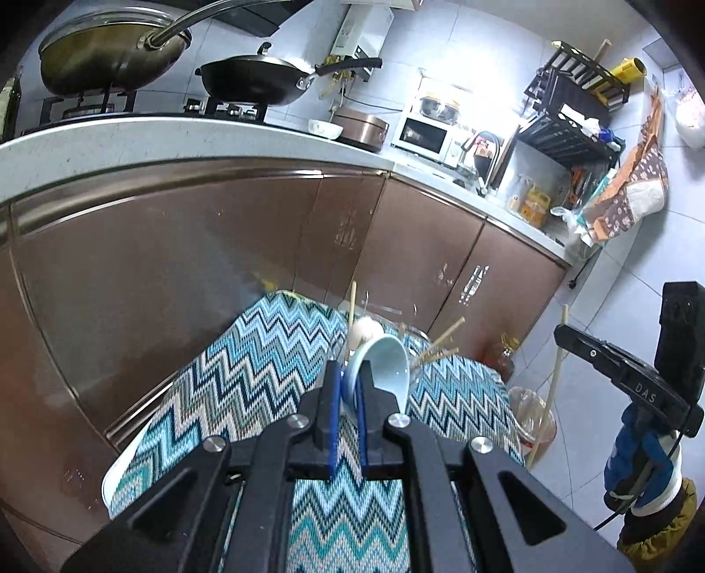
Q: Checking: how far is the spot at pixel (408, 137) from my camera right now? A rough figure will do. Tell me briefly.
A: Approximately 5 feet.
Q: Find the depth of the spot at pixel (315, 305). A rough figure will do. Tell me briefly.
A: Depth: 2 feet.
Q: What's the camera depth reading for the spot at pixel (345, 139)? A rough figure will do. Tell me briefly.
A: Somewhere near 4 feet.
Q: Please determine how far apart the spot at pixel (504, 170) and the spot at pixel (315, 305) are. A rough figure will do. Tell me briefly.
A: Close to 5 feet.
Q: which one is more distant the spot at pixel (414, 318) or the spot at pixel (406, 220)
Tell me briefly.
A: The spot at pixel (414, 318), I'd say.
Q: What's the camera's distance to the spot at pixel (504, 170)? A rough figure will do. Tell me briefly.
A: The camera is 4 feet from the spot at pixel (504, 170).
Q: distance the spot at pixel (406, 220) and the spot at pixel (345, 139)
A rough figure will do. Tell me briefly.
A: Best guess: 2 feet.
